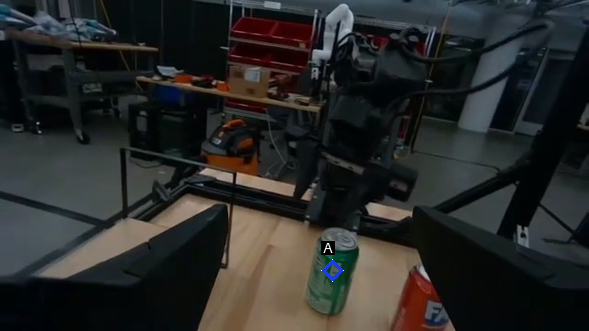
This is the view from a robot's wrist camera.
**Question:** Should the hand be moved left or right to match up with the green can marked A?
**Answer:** right

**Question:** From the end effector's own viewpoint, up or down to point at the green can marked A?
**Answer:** down

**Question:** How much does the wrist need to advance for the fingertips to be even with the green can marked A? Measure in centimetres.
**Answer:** 24.5 centimeters

